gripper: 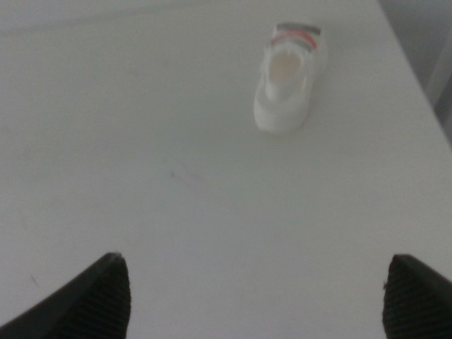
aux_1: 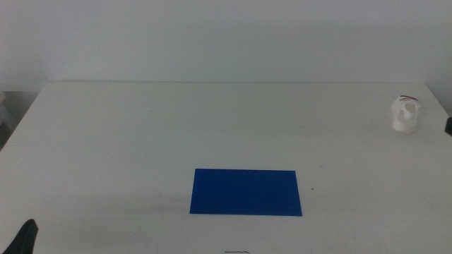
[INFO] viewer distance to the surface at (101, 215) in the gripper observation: 35.2 cm
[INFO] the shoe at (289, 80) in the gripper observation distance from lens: 36.7 cm
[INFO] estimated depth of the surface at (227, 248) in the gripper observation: 32.5 cm
